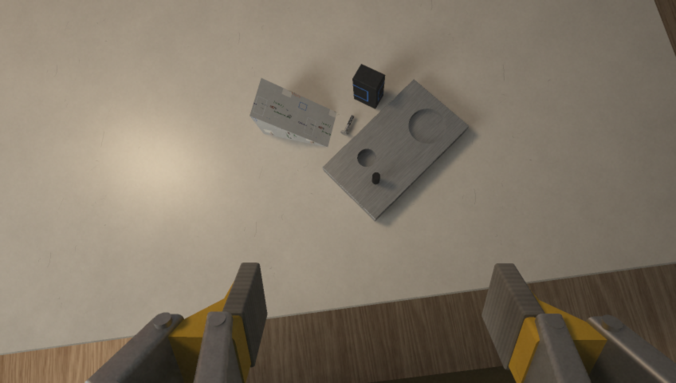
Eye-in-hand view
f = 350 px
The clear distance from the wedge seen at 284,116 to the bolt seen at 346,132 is 0.5 inches.
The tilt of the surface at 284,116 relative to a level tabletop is 34 degrees.
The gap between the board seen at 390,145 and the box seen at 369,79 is 0.4 inches.
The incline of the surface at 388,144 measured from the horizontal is 0 degrees.
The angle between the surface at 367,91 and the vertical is 0 degrees.
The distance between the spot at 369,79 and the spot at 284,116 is 4.1 inches.
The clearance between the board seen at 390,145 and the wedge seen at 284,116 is 0.7 inches.
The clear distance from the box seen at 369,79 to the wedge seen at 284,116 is 1.1 inches.
